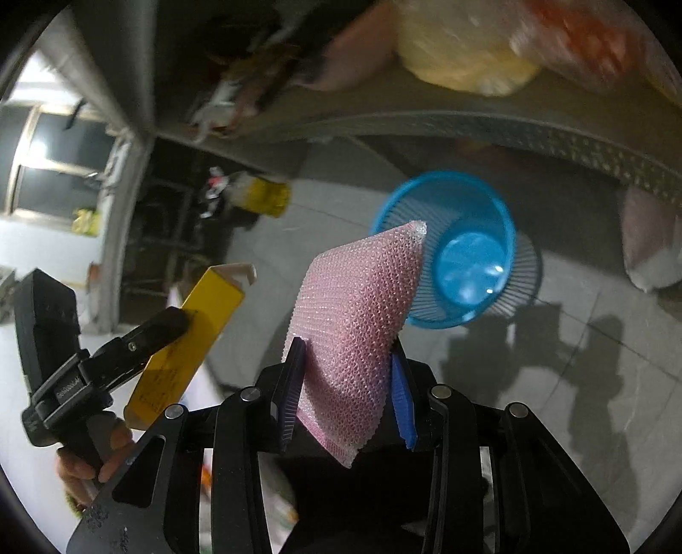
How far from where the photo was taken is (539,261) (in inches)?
16.30

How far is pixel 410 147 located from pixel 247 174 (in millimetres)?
661

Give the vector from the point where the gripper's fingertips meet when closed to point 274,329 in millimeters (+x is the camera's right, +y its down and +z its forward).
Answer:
(-300, 142, 885)

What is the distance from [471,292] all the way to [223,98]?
75.3 centimetres

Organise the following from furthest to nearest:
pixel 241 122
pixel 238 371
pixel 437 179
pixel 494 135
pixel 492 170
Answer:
1. pixel 238 371
2. pixel 241 122
3. pixel 492 170
4. pixel 437 179
5. pixel 494 135

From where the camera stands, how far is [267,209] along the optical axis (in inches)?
41.46

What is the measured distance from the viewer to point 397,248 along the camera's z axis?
0.108 m

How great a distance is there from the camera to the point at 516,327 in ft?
1.434

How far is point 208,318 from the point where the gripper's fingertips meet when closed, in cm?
9.0

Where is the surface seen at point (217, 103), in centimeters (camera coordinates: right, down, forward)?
(-34.6, -47.6, 50.3)

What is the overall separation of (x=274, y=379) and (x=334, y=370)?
0.027 metres

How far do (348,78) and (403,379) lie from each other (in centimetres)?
38.7

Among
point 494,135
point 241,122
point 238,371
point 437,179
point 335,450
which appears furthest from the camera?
point 238,371

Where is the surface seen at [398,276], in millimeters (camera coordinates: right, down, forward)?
(20, -3, 106)

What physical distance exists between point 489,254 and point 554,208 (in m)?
0.179

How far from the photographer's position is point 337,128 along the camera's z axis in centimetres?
36.1

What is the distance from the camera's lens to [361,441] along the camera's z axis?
0.330 feet

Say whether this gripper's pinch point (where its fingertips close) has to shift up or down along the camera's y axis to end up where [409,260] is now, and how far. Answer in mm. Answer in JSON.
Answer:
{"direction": "up", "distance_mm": 47}

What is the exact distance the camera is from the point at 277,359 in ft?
3.226

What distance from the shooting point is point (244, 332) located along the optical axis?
1.197 metres

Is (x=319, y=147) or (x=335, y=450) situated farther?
(x=319, y=147)

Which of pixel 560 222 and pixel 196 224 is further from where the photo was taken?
pixel 196 224

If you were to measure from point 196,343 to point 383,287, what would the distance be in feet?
0.394

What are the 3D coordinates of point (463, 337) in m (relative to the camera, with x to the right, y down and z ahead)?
(0.244, 0.111, 0.516)

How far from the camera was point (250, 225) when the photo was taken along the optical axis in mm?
1286

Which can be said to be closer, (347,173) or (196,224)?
(347,173)

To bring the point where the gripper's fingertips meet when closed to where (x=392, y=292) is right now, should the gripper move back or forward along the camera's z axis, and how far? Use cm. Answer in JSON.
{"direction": "back", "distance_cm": 2.4}
